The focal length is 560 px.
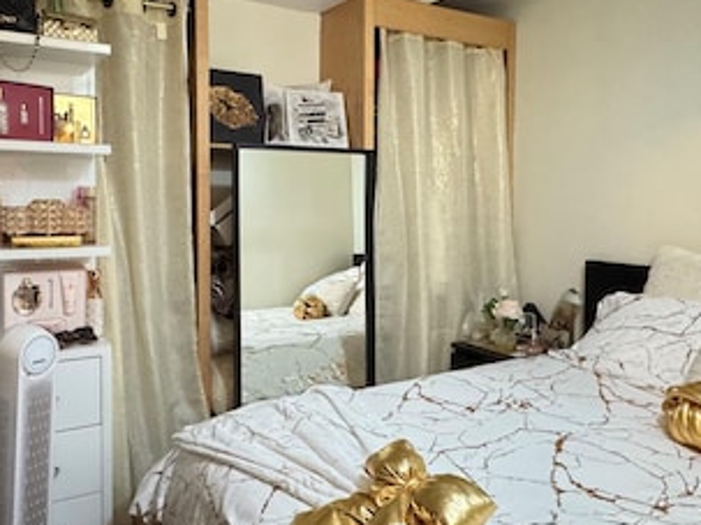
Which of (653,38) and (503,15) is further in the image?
(503,15)

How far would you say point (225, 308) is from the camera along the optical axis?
266 centimetres

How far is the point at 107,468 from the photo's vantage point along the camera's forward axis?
80.6 inches

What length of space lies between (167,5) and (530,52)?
206 cm

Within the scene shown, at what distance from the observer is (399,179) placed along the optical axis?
301 cm

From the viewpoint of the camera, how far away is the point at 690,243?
269 centimetres

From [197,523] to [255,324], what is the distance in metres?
1.28

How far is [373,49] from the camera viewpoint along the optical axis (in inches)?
113

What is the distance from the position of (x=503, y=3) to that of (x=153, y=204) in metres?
2.41

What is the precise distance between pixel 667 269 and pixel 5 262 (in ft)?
8.93

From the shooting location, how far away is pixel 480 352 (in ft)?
9.90

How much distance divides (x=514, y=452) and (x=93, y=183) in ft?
5.84

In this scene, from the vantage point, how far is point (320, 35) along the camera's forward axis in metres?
3.10

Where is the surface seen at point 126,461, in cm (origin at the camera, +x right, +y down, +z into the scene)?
(-94, 80, 226)

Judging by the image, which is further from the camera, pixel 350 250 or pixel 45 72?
pixel 350 250

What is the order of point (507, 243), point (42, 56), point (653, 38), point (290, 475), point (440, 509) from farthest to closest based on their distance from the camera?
point (507, 243) → point (653, 38) → point (42, 56) → point (290, 475) → point (440, 509)

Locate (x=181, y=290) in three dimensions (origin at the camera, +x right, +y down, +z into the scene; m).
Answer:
(-0.76, 0.11, 2.40)

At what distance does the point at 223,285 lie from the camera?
2659 millimetres

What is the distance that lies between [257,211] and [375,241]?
66 centimetres

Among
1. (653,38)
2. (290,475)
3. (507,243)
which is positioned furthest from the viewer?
(507,243)

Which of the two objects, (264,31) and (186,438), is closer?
(186,438)

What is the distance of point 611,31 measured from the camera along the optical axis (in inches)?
114

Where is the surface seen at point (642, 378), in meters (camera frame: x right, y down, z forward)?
(1.07, 0.42, 2.28)
